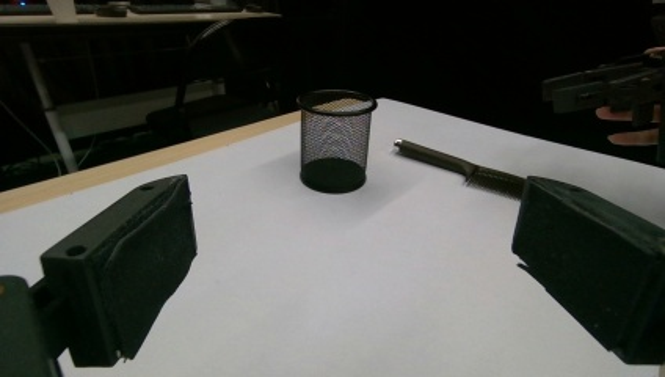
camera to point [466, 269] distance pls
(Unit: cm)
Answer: 29.6 centimeters
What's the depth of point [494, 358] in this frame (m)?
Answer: 0.224 meters
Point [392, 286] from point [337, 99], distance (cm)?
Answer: 23.6 centimeters
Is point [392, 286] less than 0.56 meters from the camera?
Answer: yes
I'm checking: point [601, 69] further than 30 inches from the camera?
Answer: no
